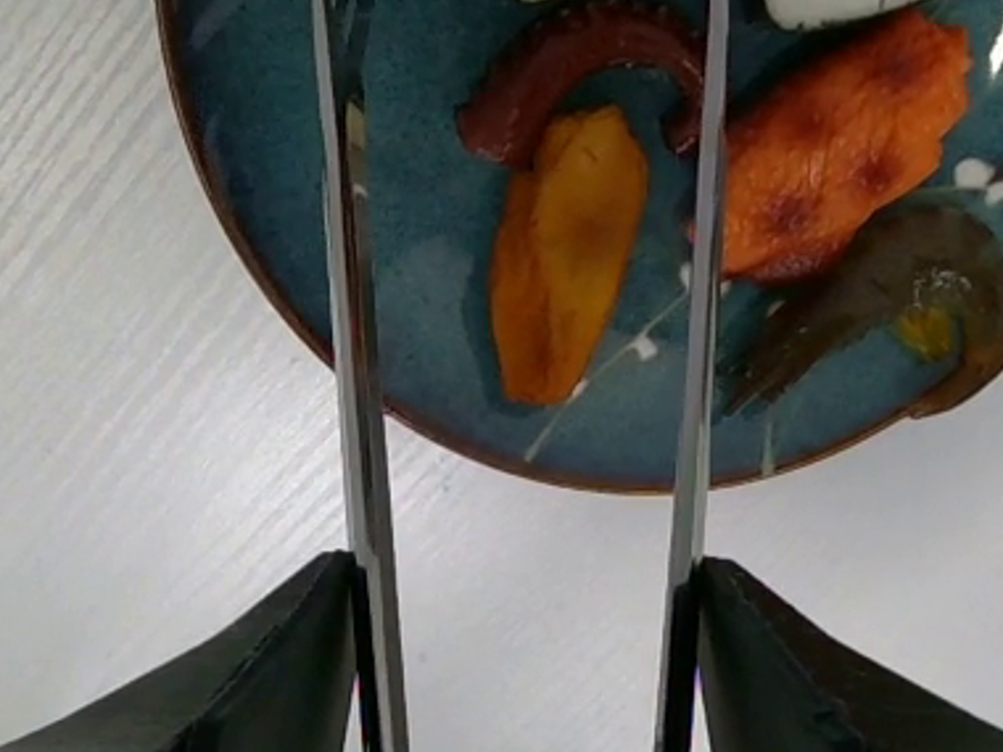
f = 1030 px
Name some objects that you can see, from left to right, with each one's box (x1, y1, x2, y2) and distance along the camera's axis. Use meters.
- brown curved object: [457, 0, 705, 169]; 0.218 m
- orange sweet potato piece: [491, 108, 649, 406]; 0.227 m
- orange sweet potato piece: [723, 8, 971, 282]; 0.227 m

